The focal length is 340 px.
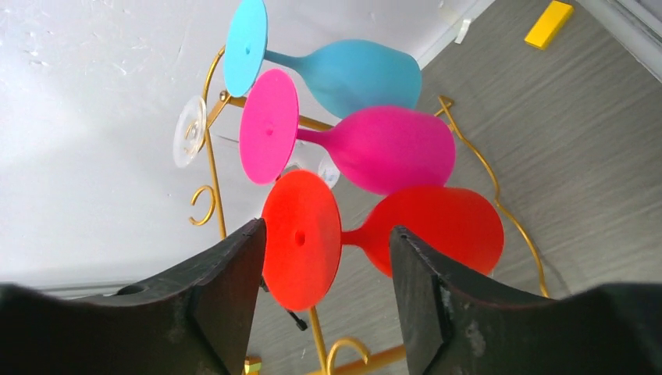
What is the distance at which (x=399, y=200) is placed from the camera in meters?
0.23

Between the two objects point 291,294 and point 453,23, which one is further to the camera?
point 453,23

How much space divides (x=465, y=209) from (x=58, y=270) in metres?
0.99

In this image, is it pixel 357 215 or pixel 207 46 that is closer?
pixel 207 46

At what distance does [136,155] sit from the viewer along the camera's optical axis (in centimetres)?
57.3

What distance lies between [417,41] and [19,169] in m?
0.66

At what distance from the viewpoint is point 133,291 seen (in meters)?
0.07

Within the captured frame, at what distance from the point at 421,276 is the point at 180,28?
43.9cm

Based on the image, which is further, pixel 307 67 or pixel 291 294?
pixel 307 67

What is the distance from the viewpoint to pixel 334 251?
0.16 meters

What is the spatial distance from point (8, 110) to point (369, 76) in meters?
0.48

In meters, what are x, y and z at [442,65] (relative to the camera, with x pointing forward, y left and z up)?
(0.516, -0.168, 0.189)

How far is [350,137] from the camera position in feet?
0.84

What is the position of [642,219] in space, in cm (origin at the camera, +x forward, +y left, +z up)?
(32.9, -30.4, -3.0)

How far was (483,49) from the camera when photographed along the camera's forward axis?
46.9cm

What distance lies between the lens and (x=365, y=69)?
29.1 centimetres

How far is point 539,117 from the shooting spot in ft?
1.33

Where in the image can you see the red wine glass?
(437, 230)
